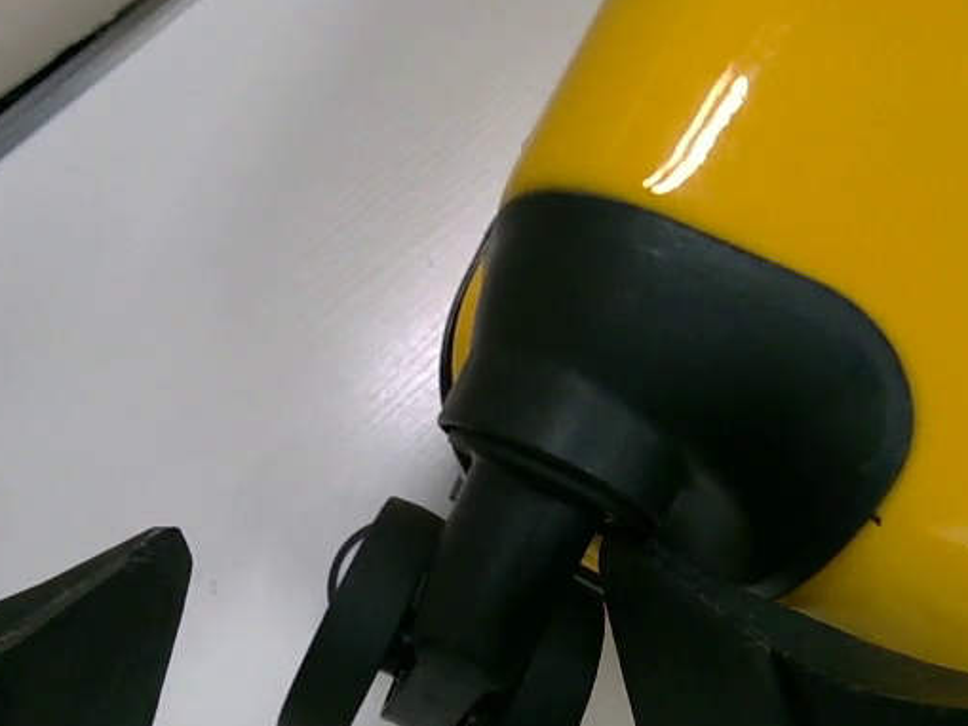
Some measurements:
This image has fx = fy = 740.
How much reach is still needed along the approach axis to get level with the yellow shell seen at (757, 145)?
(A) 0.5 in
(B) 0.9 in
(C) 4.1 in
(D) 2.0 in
(B)
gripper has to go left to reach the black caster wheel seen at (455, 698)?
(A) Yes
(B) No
(B)
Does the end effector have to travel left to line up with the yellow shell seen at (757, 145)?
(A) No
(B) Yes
(A)
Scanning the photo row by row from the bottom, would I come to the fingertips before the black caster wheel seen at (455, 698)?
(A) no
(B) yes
(A)
